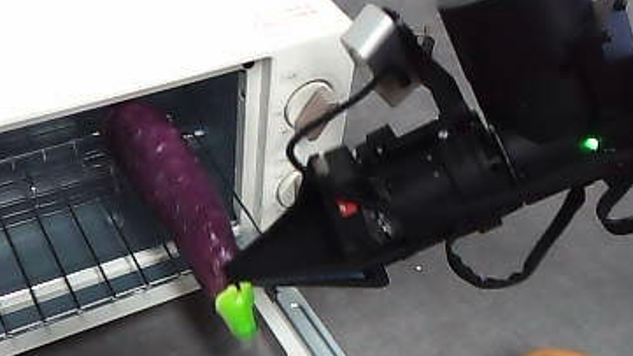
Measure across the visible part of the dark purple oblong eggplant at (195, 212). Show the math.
Physical span ≈ 4.1 cm
Opposite edges: (169, 230), (222, 195)
Span in the image = √((222 − 169)² + (230 − 195)²) = 64 px
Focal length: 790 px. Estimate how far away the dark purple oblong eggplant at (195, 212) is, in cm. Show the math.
Distance from the camera = focal length × physical span / span in the image = 790 × 4.1 / 64 = 50.6 cm
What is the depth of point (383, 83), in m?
0.415
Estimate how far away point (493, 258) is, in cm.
65.1
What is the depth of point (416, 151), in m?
0.401
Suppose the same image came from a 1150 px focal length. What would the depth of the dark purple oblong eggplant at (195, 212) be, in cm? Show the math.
Distance from the camera = focal length × physical span / span in the image = 1150 × 4.1 / 64 = 73.7 cm
